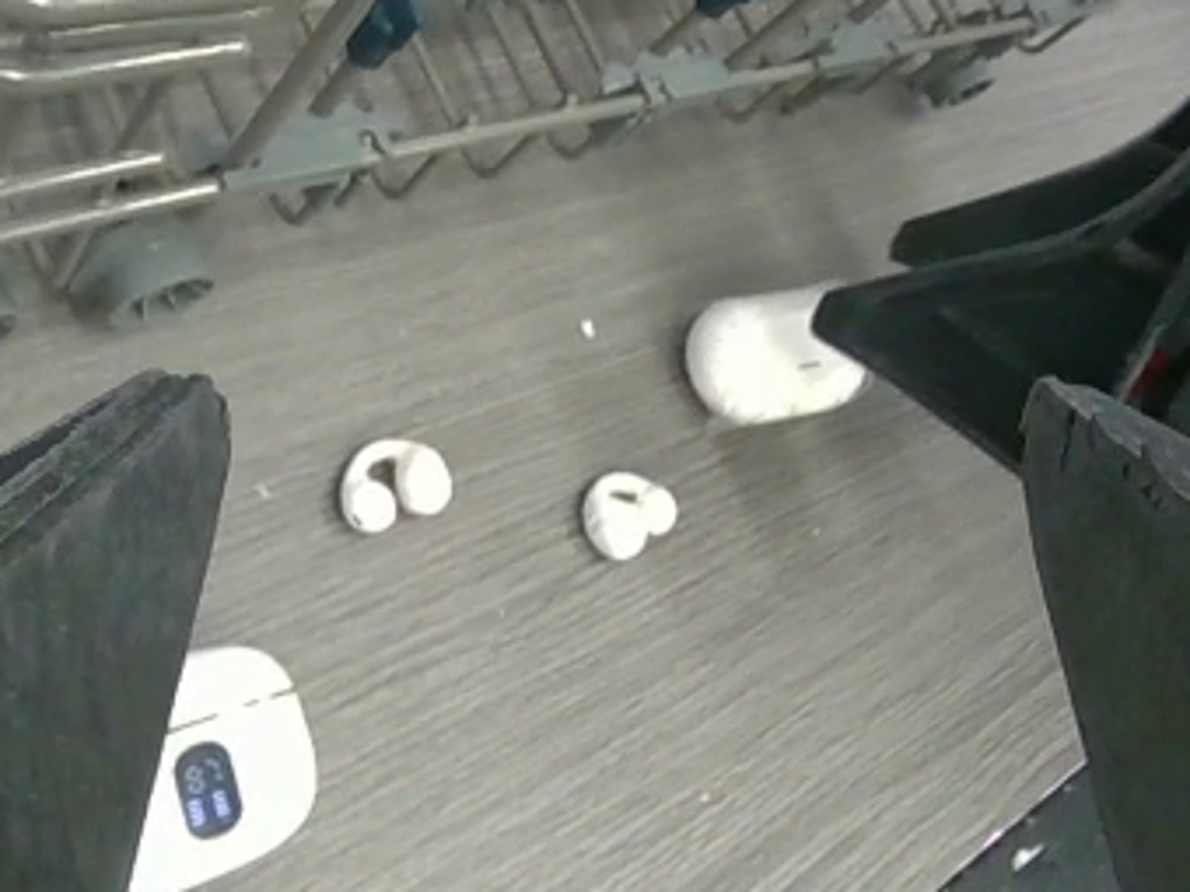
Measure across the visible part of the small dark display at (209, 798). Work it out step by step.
Physical span: about 1.8 cm
Edge pixels: (199, 747), (218, 836)
Span in pixels = sqrt((218 - 199)^2 + (836 - 747)^2) = 91 px
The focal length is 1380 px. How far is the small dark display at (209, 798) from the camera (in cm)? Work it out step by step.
Distance = focal length * physical span / span in pixels = 1380 * 1.8 / 91 = 27.3 cm
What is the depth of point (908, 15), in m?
0.537
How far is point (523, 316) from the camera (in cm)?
39.7
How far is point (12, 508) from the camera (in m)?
0.104
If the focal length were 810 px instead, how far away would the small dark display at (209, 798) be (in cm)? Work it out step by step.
Distance = focal length * physical span / span in pixels = 810 * 1.8 / 91 = 16.0 cm
